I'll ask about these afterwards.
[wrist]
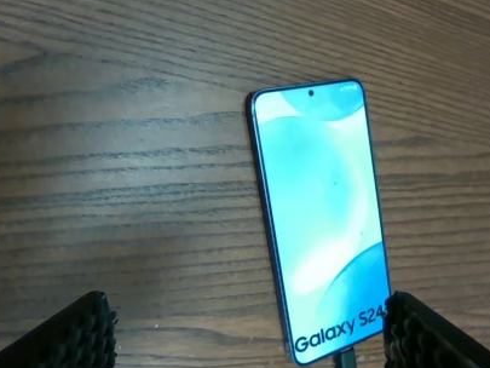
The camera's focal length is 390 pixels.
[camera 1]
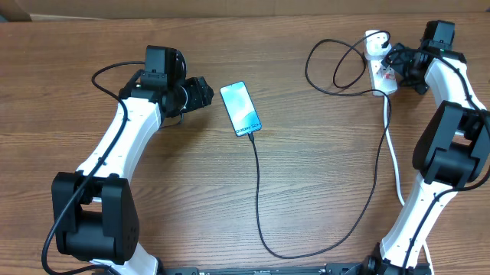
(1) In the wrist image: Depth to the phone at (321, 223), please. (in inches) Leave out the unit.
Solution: 9.0
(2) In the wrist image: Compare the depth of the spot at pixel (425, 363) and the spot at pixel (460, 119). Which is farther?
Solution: spot at pixel (460, 119)
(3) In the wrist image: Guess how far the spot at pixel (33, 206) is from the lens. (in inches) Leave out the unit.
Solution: 6.9
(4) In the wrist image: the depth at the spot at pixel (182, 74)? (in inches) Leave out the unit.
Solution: 7.9
